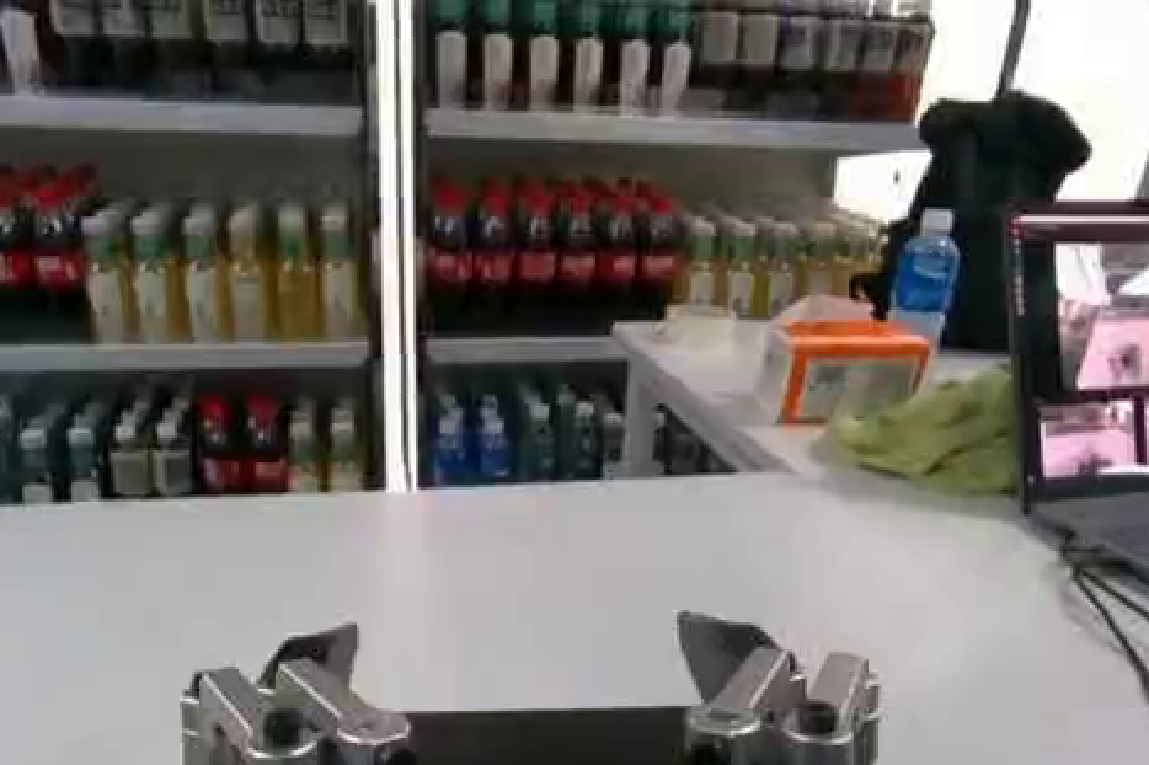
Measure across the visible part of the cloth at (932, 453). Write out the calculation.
Real size ~ 8.6 cm
Opposite edges: (917, 398), (943, 490)
Size in pixels = sqrt((943 - 917)**2 + (490 - 398)**2) = 96 px
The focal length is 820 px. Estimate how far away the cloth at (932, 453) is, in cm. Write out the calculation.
Distance from the camera = focal length * real size / size in pixels = 820 * 8.6 / 96 = 73.5 cm
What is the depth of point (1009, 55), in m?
1.282
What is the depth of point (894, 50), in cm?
135.8
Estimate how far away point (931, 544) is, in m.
0.600
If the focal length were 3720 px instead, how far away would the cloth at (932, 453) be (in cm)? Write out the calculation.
Distance from the camera = focal length * real size / size in pixels = 3720 * 8.6 / 96 = 333.2 cm
